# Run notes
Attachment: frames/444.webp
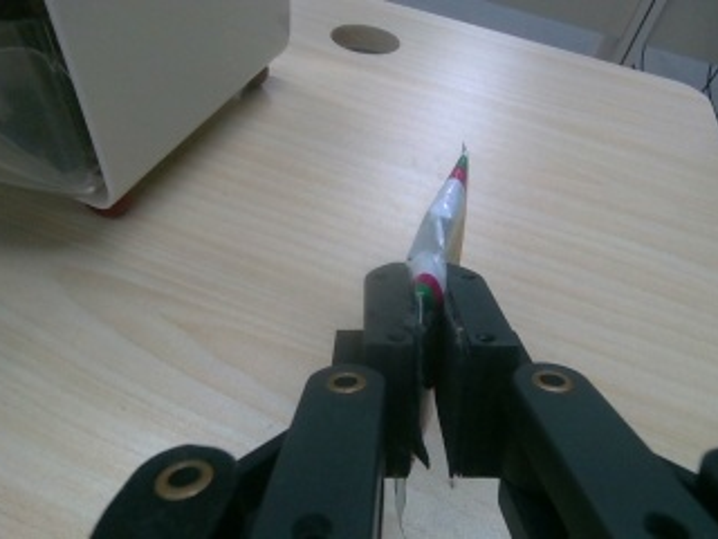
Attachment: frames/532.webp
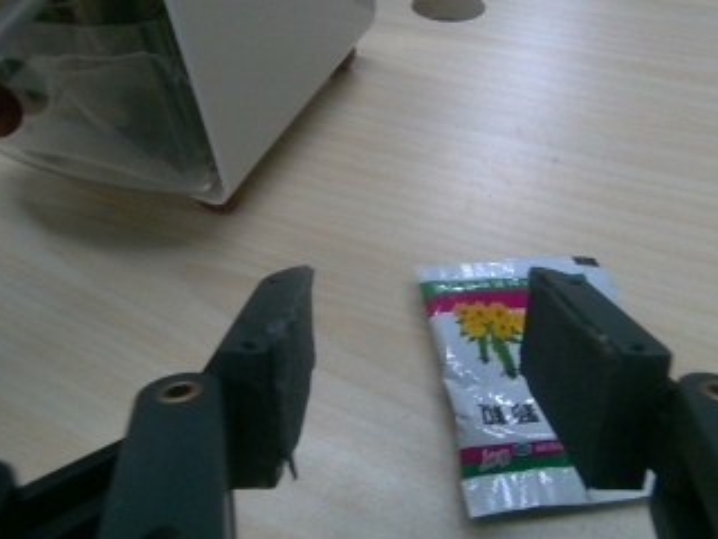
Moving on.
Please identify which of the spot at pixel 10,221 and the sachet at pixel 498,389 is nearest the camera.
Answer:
sachet at pixel 498,389
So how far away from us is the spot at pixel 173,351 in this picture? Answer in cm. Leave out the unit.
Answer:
16.0
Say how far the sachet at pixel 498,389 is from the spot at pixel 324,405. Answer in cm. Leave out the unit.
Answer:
5.1
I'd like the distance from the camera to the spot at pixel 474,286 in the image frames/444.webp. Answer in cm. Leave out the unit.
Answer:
9.3
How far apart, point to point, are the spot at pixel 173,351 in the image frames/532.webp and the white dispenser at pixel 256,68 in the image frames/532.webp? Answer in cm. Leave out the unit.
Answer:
10.0
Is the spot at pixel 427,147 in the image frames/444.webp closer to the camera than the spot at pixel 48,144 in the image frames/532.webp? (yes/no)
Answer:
No.
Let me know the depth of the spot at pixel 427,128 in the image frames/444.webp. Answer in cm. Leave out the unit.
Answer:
27.0
